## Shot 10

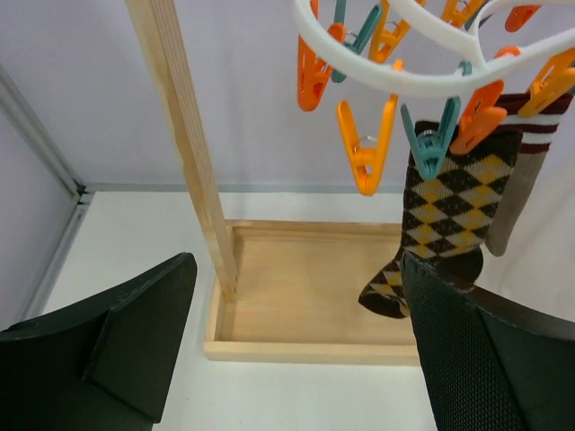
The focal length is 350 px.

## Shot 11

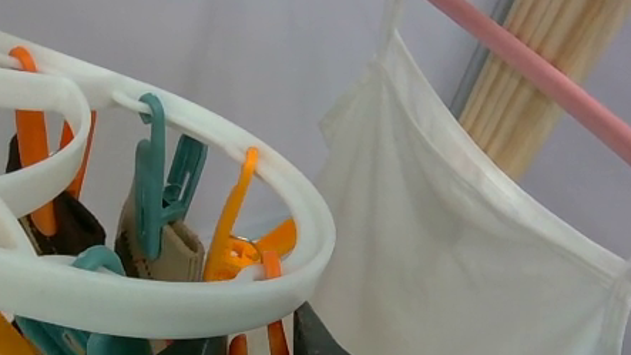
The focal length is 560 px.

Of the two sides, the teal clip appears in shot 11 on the left.
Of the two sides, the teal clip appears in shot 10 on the right.
